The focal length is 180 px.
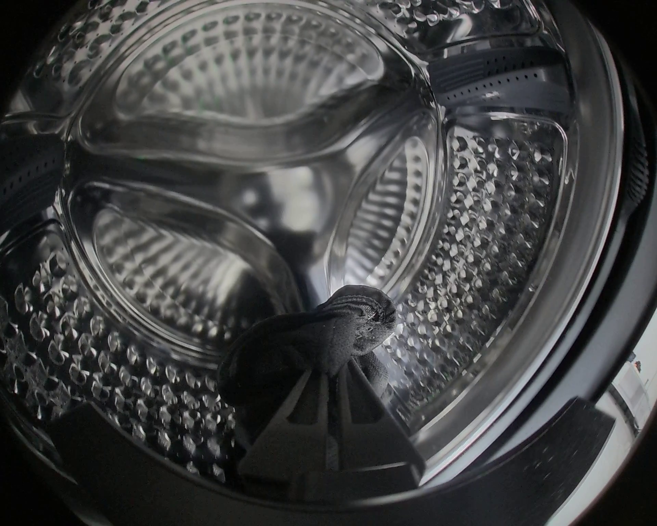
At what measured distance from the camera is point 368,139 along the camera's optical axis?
0.155 metres

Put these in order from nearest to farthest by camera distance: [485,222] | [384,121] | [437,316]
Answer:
[384,121] < [485,222] < [437,316]

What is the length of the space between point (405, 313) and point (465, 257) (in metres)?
0.134

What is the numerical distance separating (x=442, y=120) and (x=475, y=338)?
12.24 inches

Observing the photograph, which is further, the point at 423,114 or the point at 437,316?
the point at 437,316

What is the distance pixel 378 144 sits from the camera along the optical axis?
0.164m

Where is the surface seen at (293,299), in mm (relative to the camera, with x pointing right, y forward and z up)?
(-41, 201, -43)

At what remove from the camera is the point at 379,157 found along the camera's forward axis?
0.172 meters

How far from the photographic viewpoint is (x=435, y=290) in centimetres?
26.1

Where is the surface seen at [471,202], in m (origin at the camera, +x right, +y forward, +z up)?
(0.208, 0.207, 0.086)

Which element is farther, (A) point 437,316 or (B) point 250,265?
(A) point 437,316

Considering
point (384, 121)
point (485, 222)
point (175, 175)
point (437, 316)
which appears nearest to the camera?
point (175, 175)

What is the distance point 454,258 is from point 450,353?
144 millimetres

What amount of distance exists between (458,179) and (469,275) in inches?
5.69

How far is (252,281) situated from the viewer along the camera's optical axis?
0.590 ft

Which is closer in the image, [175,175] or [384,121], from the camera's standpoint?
[175,175]

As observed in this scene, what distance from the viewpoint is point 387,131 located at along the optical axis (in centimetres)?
16.2

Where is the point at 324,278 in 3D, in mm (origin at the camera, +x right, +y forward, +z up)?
(-4, 203, -19)

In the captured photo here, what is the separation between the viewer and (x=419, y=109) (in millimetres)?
166

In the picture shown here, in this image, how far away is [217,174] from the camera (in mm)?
120

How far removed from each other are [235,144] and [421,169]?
0.920ft

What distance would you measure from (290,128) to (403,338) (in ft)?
1.036

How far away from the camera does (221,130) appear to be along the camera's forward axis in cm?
10.7
